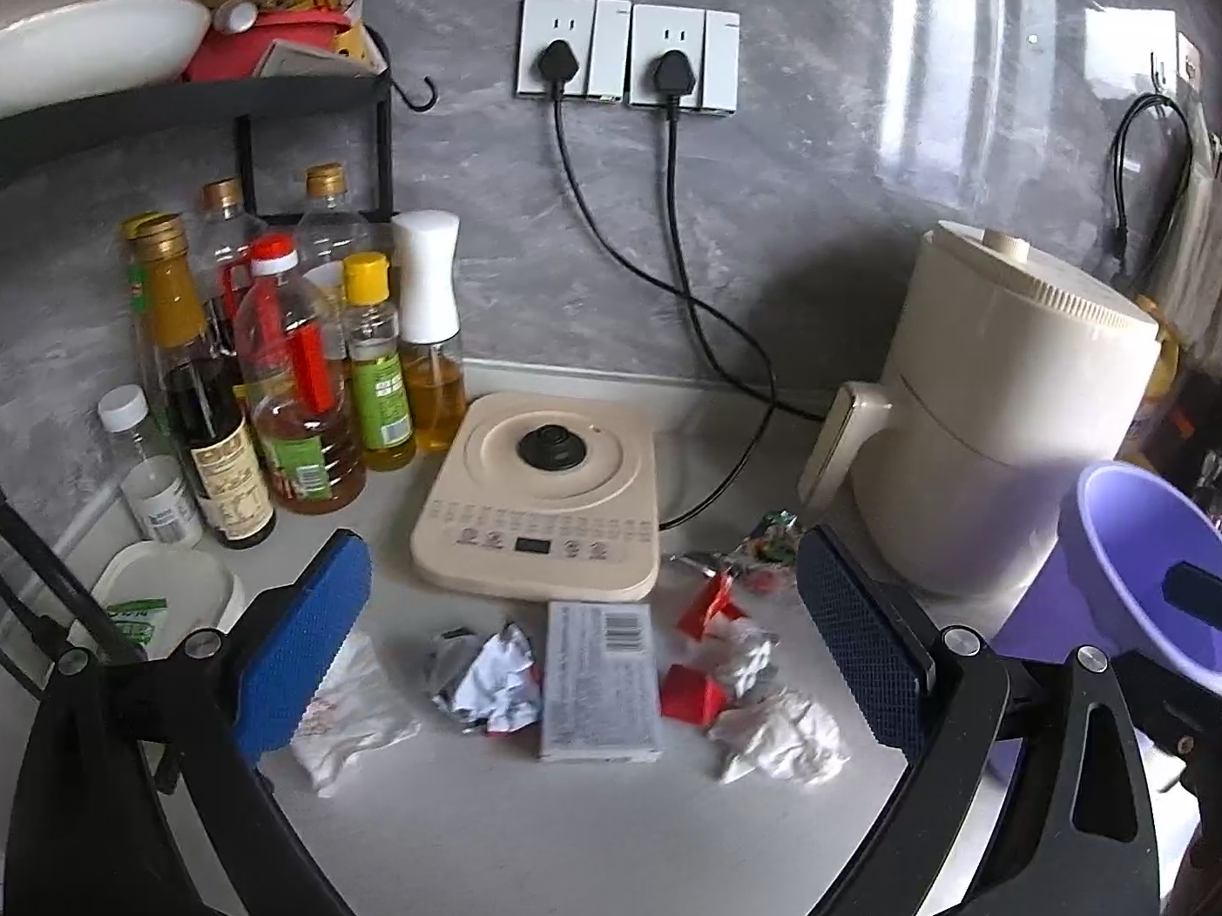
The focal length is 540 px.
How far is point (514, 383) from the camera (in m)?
0.517
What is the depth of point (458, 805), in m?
0.212
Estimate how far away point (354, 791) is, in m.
0.207
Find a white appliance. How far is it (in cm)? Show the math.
Position in the image: (544, 495)
Opposite edges: (432, 487), (655, 509)
Size in pixels = √((655 - 432)² + (509 - 487)²) = 224 px
Actual size ≈ 17.0 cm
Depth = focal length · actual size / size in pixels = 540 · 17.0 / 224 = 41.0 cm
